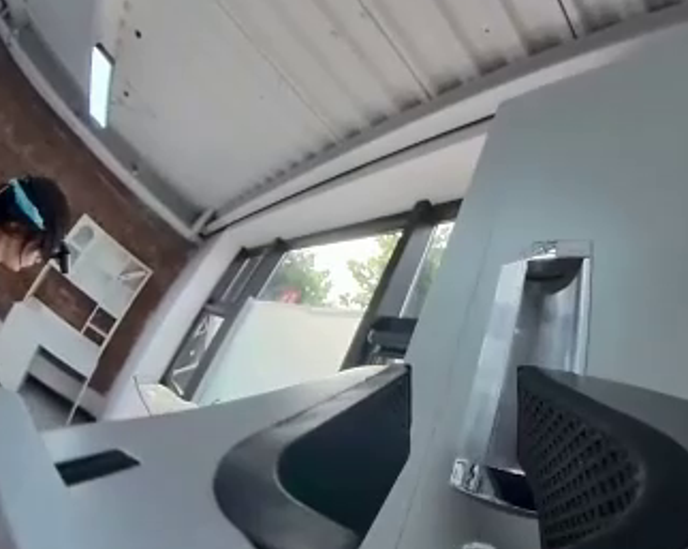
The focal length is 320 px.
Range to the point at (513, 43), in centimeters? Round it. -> 92 cm
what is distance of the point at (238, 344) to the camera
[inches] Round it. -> 100 in
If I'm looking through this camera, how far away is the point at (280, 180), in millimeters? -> 2459 mm
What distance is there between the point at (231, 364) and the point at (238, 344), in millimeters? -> 164 mm
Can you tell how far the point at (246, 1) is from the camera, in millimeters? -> 1369 mm
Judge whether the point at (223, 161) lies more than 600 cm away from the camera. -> nope
